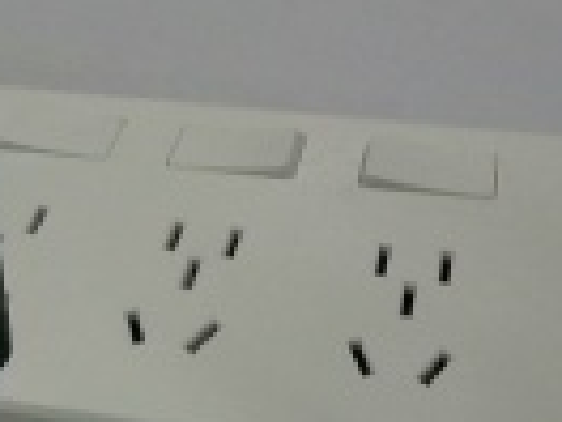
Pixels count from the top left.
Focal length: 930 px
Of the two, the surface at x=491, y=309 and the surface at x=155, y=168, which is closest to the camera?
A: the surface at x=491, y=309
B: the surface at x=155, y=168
A: the surface at x=491, y=309
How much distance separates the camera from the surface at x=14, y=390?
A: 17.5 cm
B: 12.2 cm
A: 17.5 cm
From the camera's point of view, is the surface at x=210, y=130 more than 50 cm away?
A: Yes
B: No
B: No
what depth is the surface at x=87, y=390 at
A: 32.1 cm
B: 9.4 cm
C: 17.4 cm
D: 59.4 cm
C: 17.4 cm
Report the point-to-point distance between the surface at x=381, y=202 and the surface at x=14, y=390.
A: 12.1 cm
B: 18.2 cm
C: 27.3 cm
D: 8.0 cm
D: 8.0 cm
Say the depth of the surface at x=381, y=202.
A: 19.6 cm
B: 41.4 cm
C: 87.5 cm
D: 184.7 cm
A: 19.6 cm
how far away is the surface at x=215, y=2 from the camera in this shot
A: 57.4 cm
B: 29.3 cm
B: 29.3 cm
